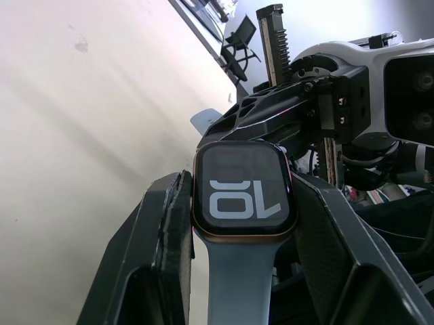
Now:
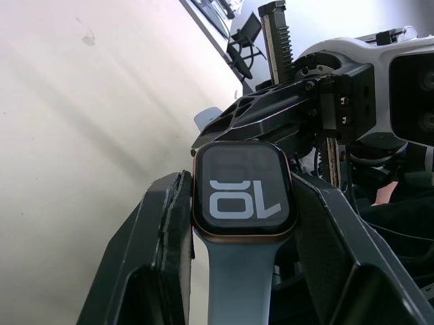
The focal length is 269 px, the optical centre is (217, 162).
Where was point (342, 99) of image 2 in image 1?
moved
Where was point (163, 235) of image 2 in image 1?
on the gripper
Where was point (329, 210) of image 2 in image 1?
on the gripper
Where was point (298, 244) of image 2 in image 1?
on the gripper
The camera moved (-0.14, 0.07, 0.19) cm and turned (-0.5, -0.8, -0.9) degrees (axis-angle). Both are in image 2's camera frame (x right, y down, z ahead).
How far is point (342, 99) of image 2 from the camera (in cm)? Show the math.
Match in image 1: it moved, so can't triangulate
Depth ≈ 13.8 cm
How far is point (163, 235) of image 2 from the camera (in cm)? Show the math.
Match in image 1: it moves with the camera, so can't triangulate
Depth ≈ 6.5 cm
